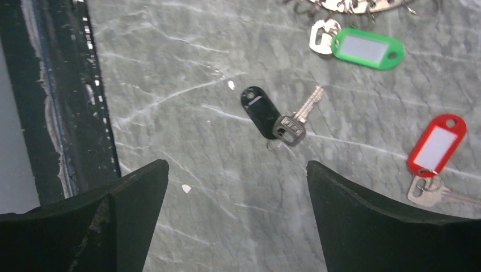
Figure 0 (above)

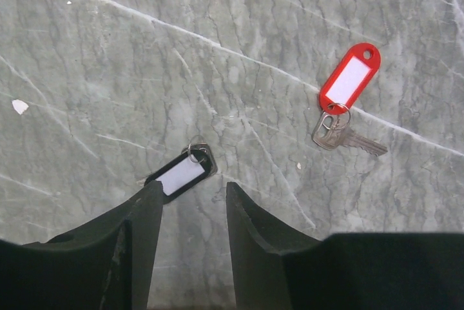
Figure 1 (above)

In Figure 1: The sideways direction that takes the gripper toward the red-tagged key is right.
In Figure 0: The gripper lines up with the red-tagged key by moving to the right.
